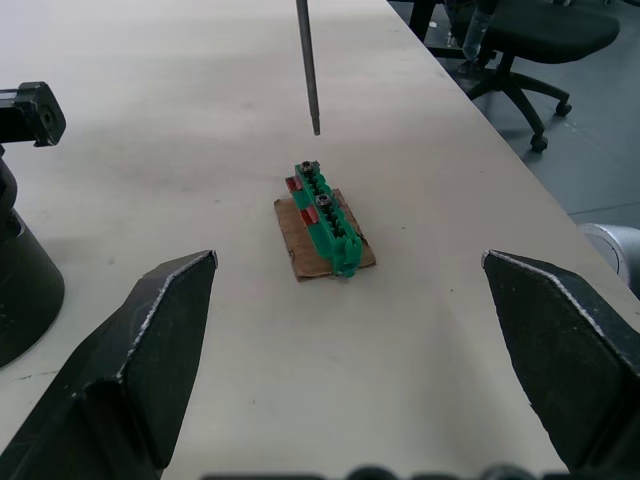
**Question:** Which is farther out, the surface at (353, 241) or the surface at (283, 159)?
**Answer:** The surface at (283, 159), by depth.

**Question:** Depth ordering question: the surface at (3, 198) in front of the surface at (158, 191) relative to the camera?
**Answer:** Yes

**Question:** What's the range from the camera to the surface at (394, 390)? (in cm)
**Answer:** 10.6 centimeters, roughly.

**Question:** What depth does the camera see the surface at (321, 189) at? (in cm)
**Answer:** I'd estimate 14.2 centimeters.

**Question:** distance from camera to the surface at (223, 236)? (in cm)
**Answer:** Somewhere near 14.6 centimeters.

